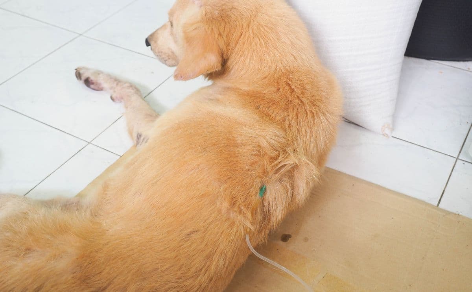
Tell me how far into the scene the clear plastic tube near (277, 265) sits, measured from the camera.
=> 45.1 in
